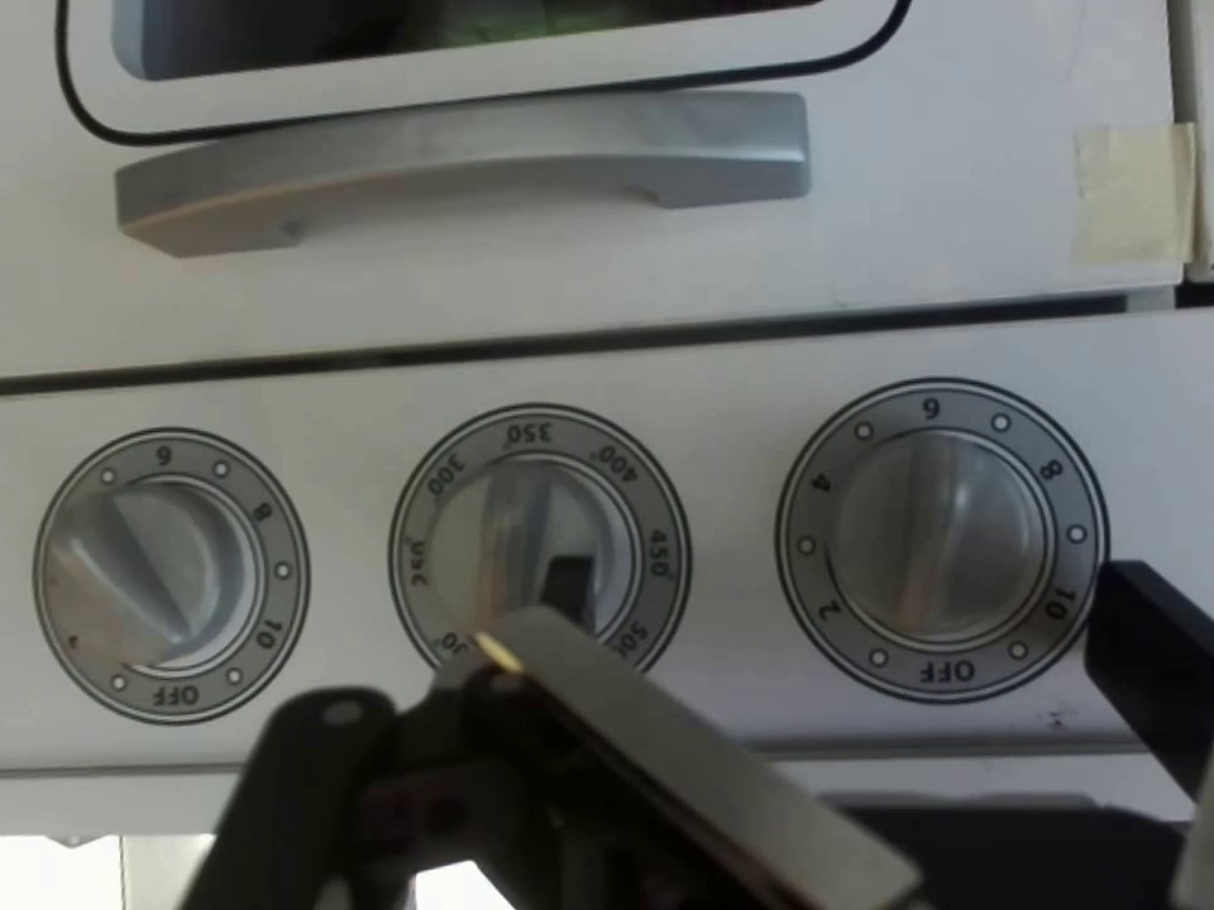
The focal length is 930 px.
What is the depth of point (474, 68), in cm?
17.1
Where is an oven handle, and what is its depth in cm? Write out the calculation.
Pixel: (692, 147)
Edges: (116, 201), (807, 133)
Size in the image = √((807 - 116)² + (201 - 133)²) = 694 px
Real size ≈ 11.8 cm
Depth = focal length · real size / size in the image = 930 · 11.8 / 694 = 15.8 cm
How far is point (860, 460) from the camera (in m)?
0.163
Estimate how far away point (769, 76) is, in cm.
16.4
